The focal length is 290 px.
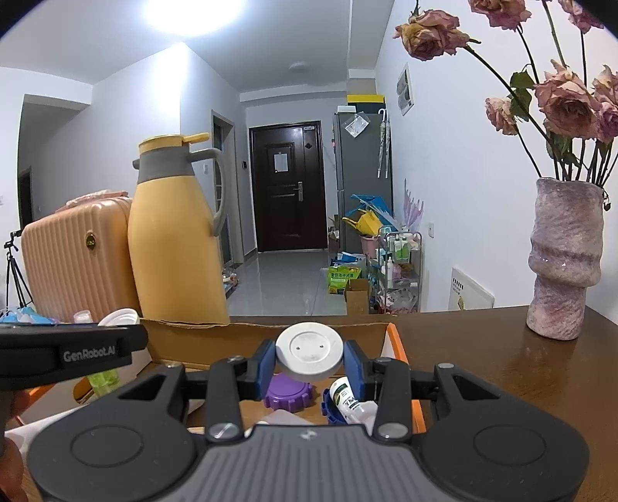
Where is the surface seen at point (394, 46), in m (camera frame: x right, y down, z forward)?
(0.714, -1.945, 1.753)

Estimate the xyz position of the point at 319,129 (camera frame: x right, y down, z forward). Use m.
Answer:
(0.155, -2.280, 4.007)

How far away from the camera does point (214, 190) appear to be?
323.6cm

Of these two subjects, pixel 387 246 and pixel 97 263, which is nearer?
pixel 97 263

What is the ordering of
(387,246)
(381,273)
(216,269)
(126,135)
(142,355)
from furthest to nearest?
1. (126,135)
2. (381,273)
3. (387,246)
4. (216,269)
5. (142,355)

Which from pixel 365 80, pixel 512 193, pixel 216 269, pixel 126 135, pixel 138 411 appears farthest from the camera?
pixel 365 80

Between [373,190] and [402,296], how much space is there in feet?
4.19

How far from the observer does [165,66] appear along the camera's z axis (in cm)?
203.7

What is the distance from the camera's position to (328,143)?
405.2 cm

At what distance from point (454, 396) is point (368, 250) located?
98.94 inches

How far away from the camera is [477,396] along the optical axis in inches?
3.00

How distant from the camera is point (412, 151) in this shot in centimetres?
186.6

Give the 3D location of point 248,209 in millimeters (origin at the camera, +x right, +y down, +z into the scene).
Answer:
(-939, -1047, 4283)

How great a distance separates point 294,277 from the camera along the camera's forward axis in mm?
3360

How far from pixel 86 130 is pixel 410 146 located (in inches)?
135.87

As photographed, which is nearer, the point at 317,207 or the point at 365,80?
the point at 365,80

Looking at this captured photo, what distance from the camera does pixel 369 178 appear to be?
106.57 inches

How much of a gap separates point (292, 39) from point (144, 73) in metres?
1.64

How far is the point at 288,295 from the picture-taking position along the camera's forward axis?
2.82 metres

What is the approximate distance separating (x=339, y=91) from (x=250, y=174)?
6.347 feet

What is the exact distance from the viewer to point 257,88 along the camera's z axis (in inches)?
145.66

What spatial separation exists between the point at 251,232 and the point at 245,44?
2.80 metres

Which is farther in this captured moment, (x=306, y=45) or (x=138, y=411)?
(x=306, y=45)
